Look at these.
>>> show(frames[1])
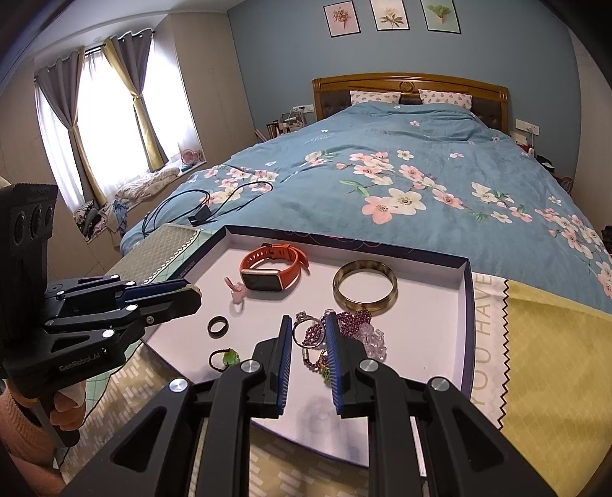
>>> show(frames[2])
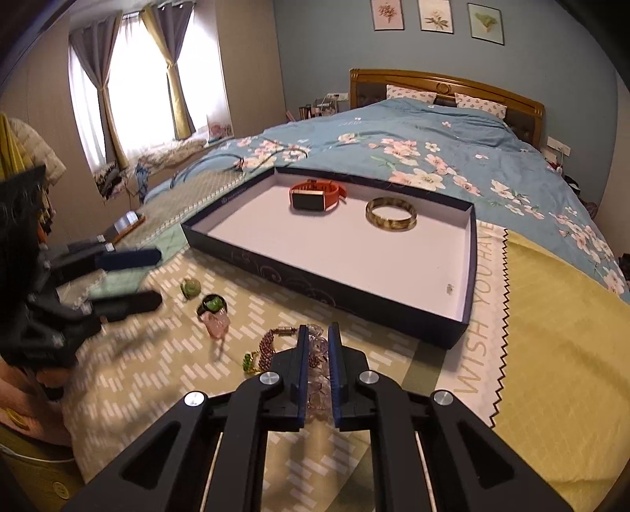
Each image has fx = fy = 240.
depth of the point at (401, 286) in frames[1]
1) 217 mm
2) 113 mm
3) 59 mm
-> 1
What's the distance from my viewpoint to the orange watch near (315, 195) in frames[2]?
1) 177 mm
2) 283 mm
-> 2
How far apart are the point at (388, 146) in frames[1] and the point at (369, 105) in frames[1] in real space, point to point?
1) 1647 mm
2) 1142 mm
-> 2
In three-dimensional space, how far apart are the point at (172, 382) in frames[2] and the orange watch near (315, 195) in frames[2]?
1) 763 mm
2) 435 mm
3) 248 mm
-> 3
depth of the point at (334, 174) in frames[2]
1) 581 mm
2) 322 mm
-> 2
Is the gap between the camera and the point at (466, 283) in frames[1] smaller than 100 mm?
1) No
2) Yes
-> 1
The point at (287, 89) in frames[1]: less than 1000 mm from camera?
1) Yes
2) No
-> 2
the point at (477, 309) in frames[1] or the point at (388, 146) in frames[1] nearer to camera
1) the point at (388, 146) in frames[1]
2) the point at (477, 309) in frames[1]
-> 2
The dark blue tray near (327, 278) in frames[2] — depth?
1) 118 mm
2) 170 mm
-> 2
